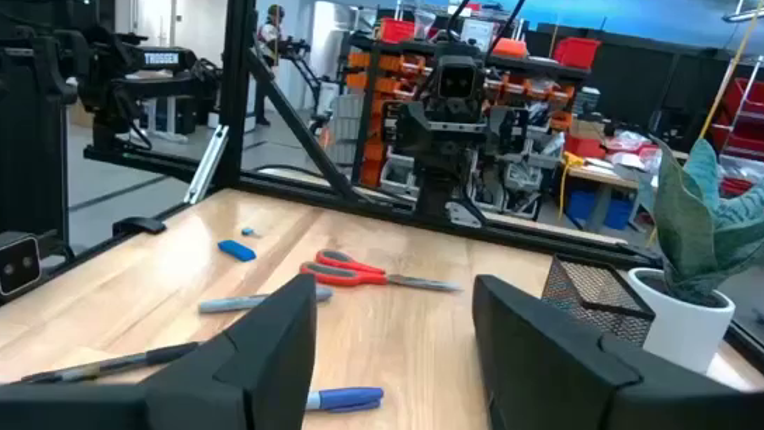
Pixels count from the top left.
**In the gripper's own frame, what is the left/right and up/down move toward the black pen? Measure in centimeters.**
Left 18.8 centimeters; down 16.2 centimeters

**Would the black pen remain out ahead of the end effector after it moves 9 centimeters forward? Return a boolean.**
True

